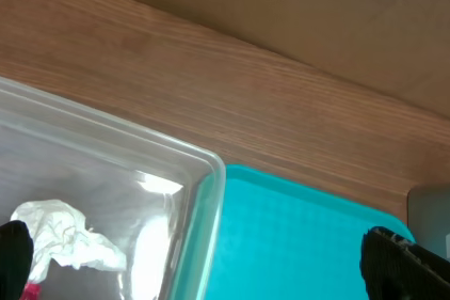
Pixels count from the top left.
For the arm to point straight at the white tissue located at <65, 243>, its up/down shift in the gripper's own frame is 168 millimetres down.
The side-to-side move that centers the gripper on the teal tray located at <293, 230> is 118 millimetres right.
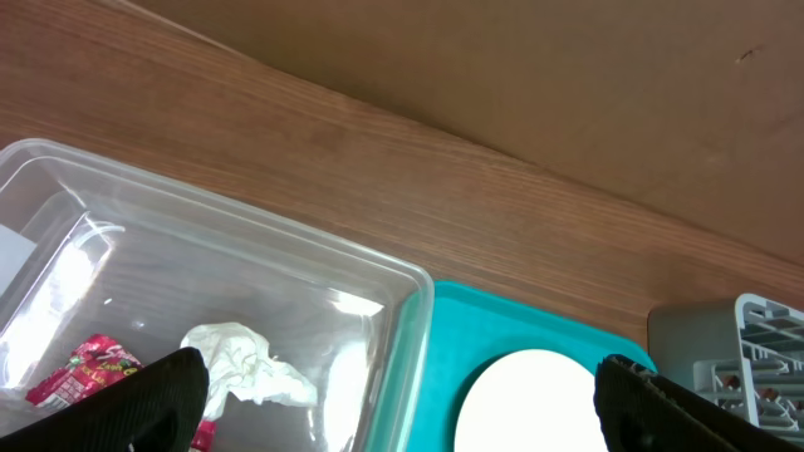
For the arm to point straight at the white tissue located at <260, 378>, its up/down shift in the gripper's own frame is 175 millimetres down.
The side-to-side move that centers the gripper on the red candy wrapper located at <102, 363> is 226 millimetres left.
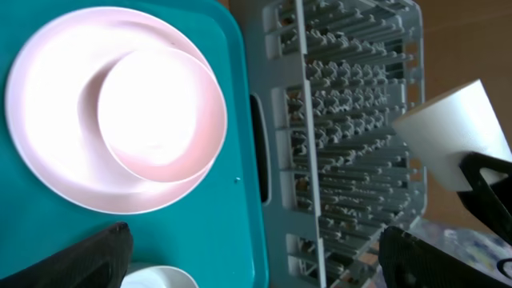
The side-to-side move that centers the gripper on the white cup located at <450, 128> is 164 millimetres right.
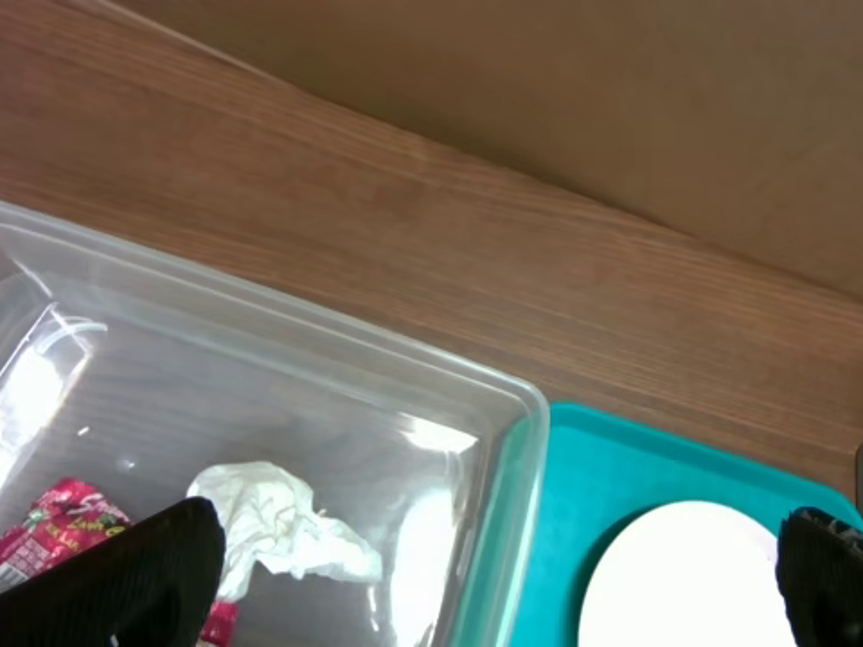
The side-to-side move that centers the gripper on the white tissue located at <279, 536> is 120 millimetres left.
